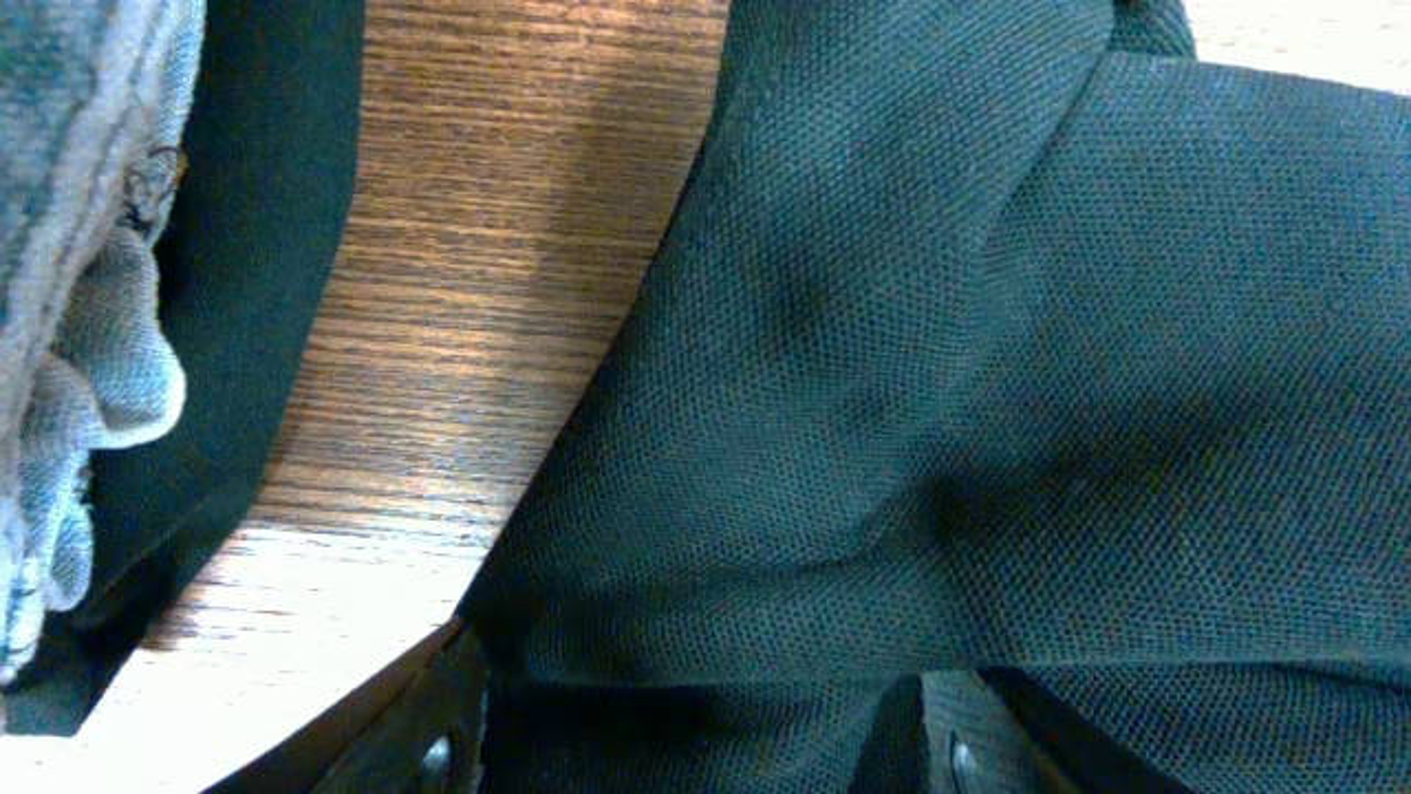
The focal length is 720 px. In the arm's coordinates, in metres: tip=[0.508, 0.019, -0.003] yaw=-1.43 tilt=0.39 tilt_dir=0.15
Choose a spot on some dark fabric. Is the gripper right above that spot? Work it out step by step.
Dark fabric: at (993, 420)
Going straight down, the gripper lands at: (698, 652)
Gap right in the picture ≈ 0.038 m
Gap up in the picture ≈ 0.031 m
Picture right, in the arm's axes = (cos(yaw), sin(yaw)) = (cos(-1.43), sin(-1.43)) = (0.140, -0.990)
Picture up, in the arm's axes = (-sin(yaw), cos(yaw)) = (0.990, 0.140)
Move = gap right × picture right + gap up × picture up = 0.038 × (0.140, -0.990) + 0.031 × (0.990, 0.140) = (0.036, -0.033) m
Goal = tip + move = (0.508, 0.019) + (0.036, -0.033) = (0.544, -0.014) m
Length of the move = √(0.036² + (-0.033)²) = 0.049 m
Lined up (within 0.02 m)? 0.049 ≥ 0.02, so no
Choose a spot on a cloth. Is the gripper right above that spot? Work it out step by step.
Cloth: at (95, 76)
Going straight down, the gripper lands at: (698, 652)
Gap right in the picture ≈ -0.041 m
Gap up in the picture ≈ 0.057 m
Picture right, in the arm's axes = (cos(yaw), sin(yaw)) = (cos(-1.43), sin(-1.43)) = (0.140, -0.990)
Picture up, in the arm's axes = (-sin(yaw), cos(yaw)) = (0.990, 0.140)
Move = gap right × picture right + gap up × picture up = -0.041 × (0.140, -0.990) + 0.057 × (0.990, 0.140) = (0.051, 0.049) m
Goal = tip + move = (0.508, 0.019) + (0.051, 0.049) = (0.559, 0.068) m
Length of the move = √(0.051² + 0.049²) = 0.071 m
Lined up (within 0.02 m)? 0.071 ≥ 0.02, so no
